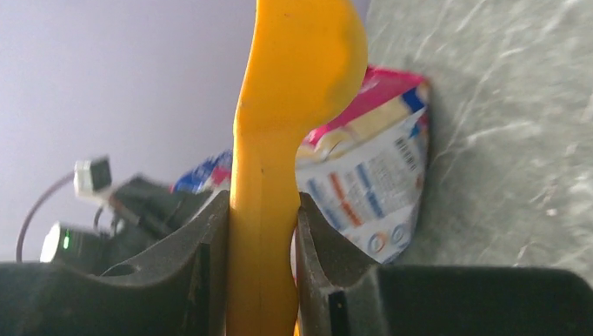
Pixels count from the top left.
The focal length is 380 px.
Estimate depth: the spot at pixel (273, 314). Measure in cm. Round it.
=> 11
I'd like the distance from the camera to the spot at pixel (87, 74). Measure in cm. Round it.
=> 72
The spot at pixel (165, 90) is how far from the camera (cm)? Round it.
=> 76
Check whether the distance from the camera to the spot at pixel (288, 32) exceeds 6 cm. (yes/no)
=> Yes
